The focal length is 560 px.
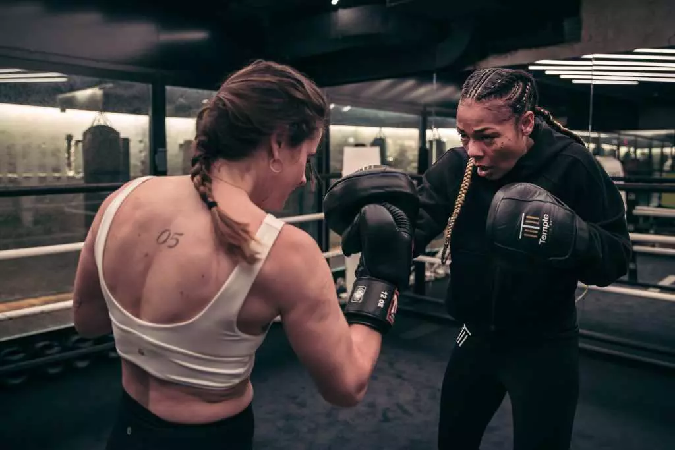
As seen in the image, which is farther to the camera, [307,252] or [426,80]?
[426,80]

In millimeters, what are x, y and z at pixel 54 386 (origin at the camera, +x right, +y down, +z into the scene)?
(-1412, 806, 2781)

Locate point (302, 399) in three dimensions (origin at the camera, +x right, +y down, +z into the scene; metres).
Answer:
(-0.17, 0.82, 2.61)

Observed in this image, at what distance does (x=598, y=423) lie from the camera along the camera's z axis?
94.7 inches

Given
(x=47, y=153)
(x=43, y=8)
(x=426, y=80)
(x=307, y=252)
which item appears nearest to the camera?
(x=307, y=252)

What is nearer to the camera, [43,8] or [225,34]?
[43,8]

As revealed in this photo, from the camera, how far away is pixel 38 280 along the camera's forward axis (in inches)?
157

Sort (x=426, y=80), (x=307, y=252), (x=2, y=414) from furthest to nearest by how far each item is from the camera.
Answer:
(x=426, y=80) > (x=2, y=414) > (x=307, y=252)

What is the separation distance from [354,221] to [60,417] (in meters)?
1.92

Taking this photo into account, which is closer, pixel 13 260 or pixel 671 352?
pixel 671 352

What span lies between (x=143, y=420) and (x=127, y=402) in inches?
2.1

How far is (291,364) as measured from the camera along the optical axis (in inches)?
121

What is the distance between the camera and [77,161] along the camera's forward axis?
146 inches

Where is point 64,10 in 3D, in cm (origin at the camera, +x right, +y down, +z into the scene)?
(-151, -119, 310)

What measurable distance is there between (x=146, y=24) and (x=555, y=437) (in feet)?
10.9

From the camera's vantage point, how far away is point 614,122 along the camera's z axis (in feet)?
12.1

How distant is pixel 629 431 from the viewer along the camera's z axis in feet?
7.64

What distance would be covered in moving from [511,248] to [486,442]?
1309 millimetres

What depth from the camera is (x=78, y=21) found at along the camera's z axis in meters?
3.17

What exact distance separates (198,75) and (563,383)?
3.31 meters

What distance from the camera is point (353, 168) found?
12.6 feet

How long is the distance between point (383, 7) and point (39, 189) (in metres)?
2.25

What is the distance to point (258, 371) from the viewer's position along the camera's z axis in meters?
2.96
